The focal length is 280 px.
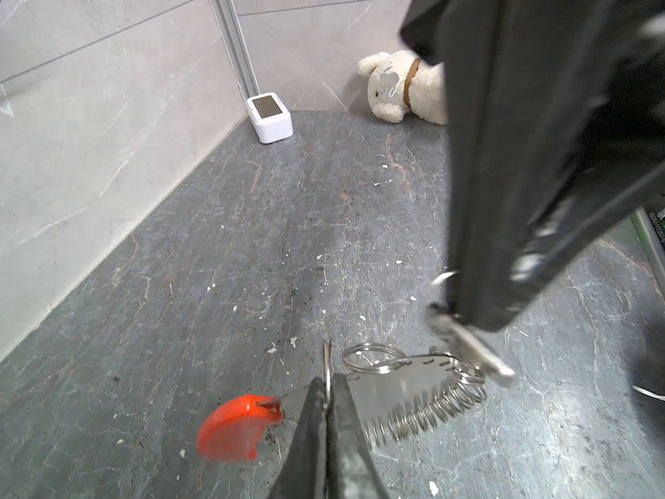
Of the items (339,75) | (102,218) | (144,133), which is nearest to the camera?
(102,218)

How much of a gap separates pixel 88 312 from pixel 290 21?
63.7cm

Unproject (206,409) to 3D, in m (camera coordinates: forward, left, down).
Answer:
(0.286, 0.127, 0.150)

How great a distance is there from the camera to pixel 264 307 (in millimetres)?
349

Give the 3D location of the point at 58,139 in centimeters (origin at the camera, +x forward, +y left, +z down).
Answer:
(39.0, 39.3, -14.7)

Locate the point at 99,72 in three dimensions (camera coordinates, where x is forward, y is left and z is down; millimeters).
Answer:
(422, 364, -259)

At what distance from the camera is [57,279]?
41.0 cm

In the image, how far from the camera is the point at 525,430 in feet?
0.783

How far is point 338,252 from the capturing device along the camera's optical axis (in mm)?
386

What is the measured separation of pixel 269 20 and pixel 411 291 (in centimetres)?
63.8

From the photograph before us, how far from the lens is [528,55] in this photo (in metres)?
0.049

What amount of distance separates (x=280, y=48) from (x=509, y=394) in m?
0.742

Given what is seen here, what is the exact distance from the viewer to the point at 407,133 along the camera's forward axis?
1.781ft

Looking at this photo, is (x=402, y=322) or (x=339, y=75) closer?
(x=402, y=322)

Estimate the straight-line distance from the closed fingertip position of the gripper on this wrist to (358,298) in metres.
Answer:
0.242

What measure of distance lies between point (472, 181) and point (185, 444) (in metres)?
0.328

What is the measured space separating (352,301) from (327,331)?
4.5cm

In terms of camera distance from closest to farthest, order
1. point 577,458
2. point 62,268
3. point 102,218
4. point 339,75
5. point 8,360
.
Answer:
1. point 577,458
2. point 8,360
3. point 62,268
4. point 102,218
5. point 339,75

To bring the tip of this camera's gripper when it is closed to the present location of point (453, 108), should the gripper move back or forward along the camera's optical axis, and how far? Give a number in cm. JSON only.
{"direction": "back", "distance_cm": 3.5}

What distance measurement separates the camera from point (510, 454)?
9.09 inches

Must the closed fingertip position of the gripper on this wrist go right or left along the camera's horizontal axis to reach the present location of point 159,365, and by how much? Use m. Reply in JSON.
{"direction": "left", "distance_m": 0.197}

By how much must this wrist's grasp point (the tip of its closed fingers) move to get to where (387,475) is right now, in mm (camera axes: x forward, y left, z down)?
(138, -46, 125)

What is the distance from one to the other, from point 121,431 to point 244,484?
0.144m

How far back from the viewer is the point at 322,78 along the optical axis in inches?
25.95

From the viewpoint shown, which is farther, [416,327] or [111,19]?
[111,19]

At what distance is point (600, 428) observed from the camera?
0.762ft

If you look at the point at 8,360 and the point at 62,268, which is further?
the point at 62,268
